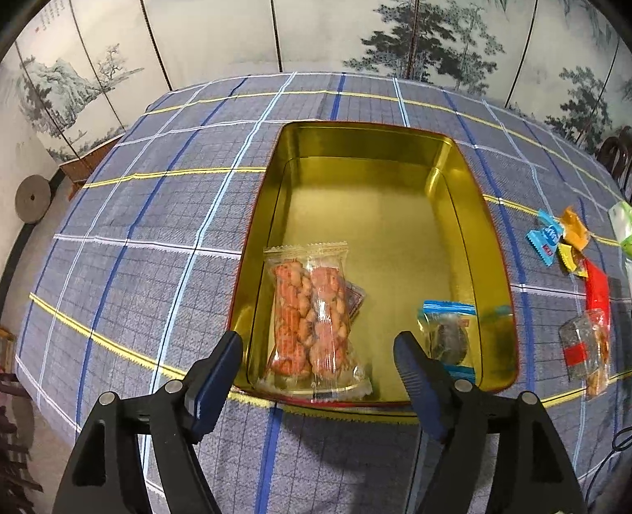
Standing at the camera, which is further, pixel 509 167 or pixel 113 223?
pixel 509 167

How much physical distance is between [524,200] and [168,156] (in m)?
0.48

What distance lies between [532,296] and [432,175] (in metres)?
0.17

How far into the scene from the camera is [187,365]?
0.16 m

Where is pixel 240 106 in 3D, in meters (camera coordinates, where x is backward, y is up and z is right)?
(-0.356, 0.251, -0.125)

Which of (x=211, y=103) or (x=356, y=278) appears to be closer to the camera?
(x=356, y=278)

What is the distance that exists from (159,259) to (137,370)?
0.11 meters

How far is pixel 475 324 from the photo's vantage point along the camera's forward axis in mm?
166

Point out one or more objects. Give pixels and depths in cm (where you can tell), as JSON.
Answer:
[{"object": "blue-edged small packet", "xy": [449, 334], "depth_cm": 14.5}, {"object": "clear packet", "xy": [586, 351]}, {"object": "gold tin", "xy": [462, 219], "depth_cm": 20.8}]

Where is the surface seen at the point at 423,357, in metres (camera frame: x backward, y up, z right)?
(-0.086, -0.039, 0.042)

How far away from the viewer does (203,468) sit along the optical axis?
0.12 m

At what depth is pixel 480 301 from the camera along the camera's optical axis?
16.8 centimetres

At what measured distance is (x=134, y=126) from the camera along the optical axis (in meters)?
0.39

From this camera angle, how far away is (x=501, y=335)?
13.0cm

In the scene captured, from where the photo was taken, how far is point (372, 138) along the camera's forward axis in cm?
23.4

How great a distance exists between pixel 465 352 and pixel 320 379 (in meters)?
0.10

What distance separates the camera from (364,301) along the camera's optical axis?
0.19 metres

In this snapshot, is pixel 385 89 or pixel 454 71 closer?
pixel 385 89
